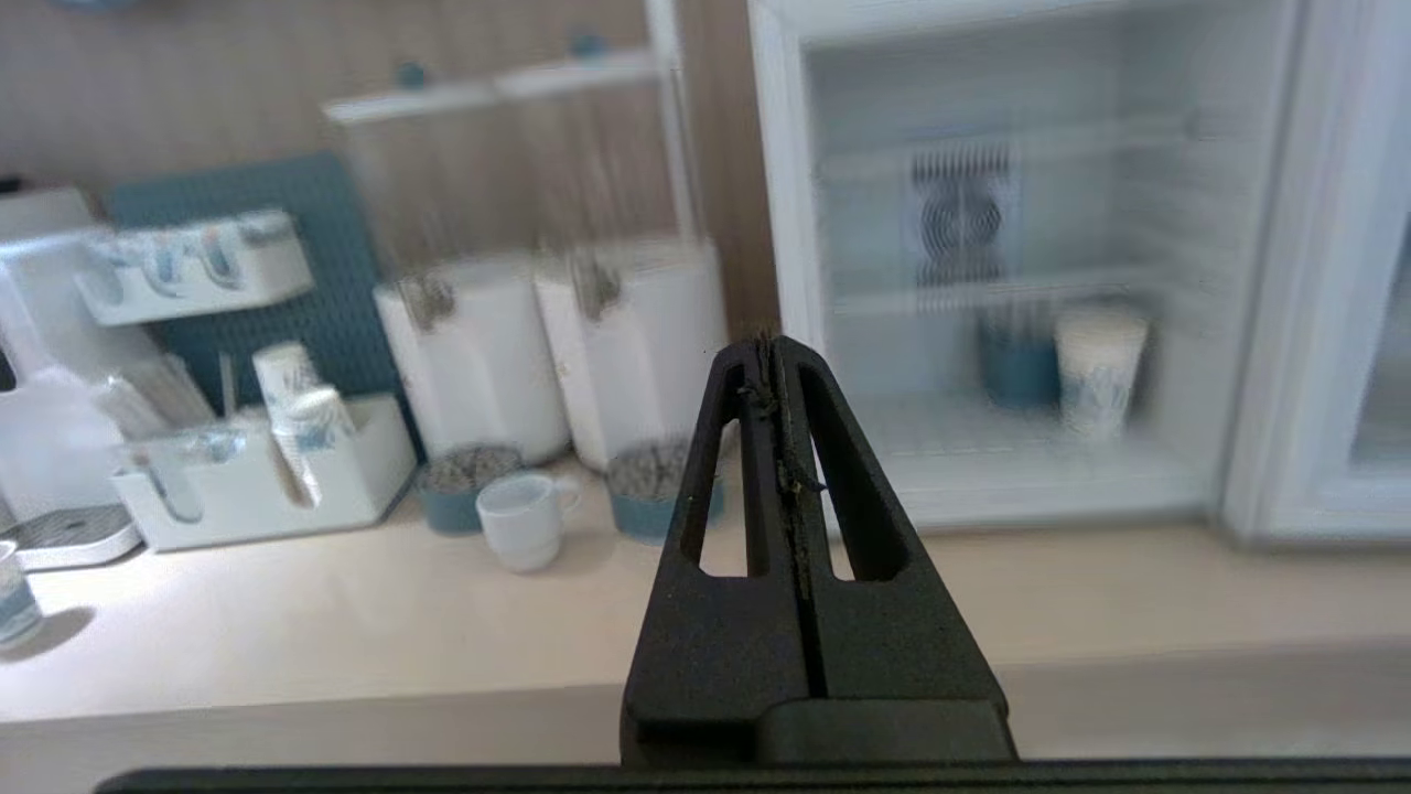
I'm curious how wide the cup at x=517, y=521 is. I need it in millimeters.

Best guess: 78mm.

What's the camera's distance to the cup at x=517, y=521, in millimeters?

Somewhere near 665mm.

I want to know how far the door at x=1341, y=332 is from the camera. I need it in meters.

Roughly 0.490m.

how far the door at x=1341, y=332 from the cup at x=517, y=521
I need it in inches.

26.0in

